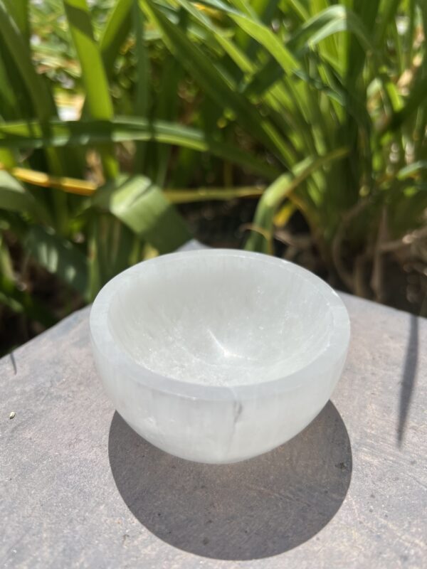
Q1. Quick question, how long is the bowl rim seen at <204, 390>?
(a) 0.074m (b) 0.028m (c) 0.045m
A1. a

